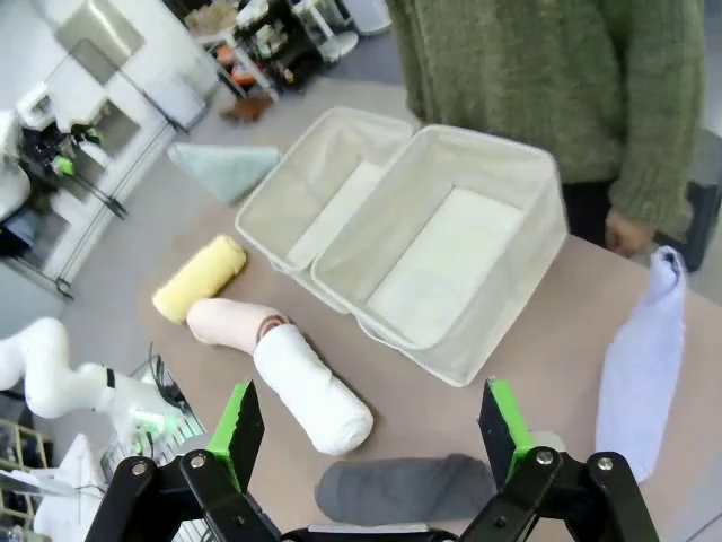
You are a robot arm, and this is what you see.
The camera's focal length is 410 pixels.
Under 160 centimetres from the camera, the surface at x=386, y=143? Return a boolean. True
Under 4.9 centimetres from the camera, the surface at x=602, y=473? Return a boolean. False
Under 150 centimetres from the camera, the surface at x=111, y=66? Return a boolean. False
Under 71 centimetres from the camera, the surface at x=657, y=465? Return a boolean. True
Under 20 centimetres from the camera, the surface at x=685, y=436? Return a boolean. False
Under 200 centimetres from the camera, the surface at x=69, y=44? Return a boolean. False
